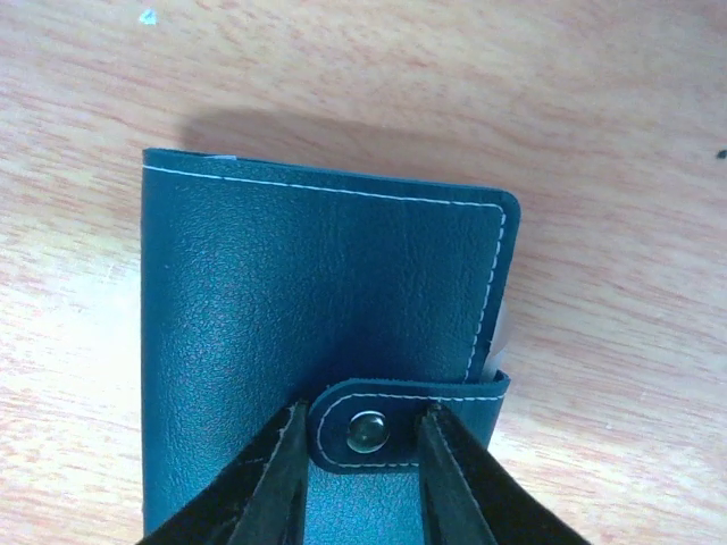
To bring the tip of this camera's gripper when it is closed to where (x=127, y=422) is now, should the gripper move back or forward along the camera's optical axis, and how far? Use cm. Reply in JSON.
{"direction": "forward", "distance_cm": 2.3}

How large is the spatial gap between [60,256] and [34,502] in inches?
2.96

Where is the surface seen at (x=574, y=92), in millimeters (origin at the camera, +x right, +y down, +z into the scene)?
(46, -38, 95)

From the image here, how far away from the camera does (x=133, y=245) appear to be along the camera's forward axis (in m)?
0.105

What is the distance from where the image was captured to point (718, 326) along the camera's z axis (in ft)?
0.354

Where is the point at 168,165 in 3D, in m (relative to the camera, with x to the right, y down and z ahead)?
(-0.037, -0.020, 0.085)

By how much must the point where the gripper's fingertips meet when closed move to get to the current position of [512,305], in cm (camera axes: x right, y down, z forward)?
(3.6, -2.5, 1.2)

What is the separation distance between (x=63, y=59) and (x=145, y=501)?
0.330ft

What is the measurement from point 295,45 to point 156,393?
80mm

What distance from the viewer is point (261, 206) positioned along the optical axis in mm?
86

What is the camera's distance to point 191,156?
8.5 centimetres

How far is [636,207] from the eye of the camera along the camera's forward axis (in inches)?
3.96

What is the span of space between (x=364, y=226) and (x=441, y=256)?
1.7 cm

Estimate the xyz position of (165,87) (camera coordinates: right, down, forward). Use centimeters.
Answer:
(-4.2, -3.9, 9.6)

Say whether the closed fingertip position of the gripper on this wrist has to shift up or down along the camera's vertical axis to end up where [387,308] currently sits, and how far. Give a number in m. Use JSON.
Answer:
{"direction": "up", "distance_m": 0.026}

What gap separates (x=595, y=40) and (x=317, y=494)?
0.116 m

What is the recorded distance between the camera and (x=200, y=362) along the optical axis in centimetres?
9.3

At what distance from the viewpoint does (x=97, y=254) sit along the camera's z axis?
106mm

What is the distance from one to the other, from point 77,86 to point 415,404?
100 millimetres

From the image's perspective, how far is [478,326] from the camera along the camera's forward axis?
9.4 cm

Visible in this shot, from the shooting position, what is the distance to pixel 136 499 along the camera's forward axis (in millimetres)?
125

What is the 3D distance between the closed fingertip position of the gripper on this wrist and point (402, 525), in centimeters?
3.2
